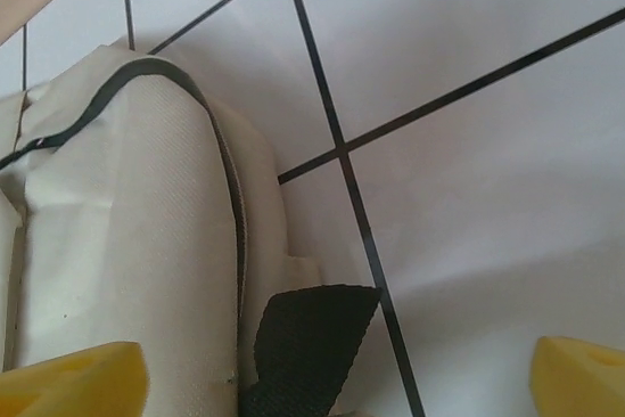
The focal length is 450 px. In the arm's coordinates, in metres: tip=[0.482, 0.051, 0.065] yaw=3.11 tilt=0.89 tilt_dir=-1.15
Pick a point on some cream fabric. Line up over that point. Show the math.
Cream fabric: at (112, 261)
Where the gripper would land: (418, 355)
Offset right in the image ≈ -0.098 m
Offset up in the image ≈ 0.033 m
Image right, in the arm's axes = (cos(yaw), sin(yaw)) = (cos(3.11), sin(3.11)) = (-1.000, 0.032)
Image up, in the arm's axes = (-sin(yaw), cos(yaw)) = (-0.032, -1.000)
Move = offset right · image right + offset up · image up = -0.098 · (-1.000, 0.032) + 0.033 · (-0.032, -1.000) = (0.097, -0.036) m
Goal = tip + move = (0.482, 0.051) + (0.097, -0.036) = (0.579, 0.015) m
Distance to move = √(0.097² + (-0.036)²) = 0.103 m
Lined up already (within 0.02 m)? 0.103 ≥ 0.02, so no
